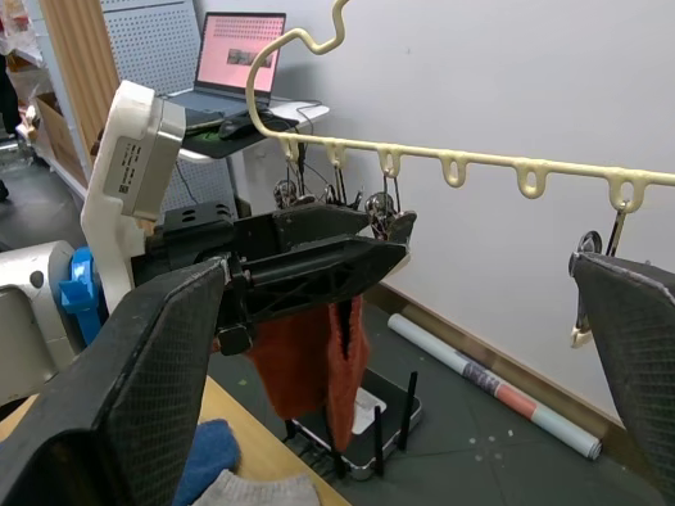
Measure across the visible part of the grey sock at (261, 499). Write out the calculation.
Physical size: about 8.8 cm
Edges: (198, 499), (317, 499)
Apparent size = 317 - 198 = 119 px
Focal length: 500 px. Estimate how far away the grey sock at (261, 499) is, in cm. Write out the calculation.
Depth = focal length * physical size / apparent size = 500 * 8.8 / 119 = 37.0 cm
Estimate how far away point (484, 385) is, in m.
1.19
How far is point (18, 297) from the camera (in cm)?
17.3
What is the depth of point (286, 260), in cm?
17.9
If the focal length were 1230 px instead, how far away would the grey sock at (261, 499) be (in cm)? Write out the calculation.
Depth = focal length * physical size / apparent size = 1230 * 8.8 / 119 = 91.0 cm
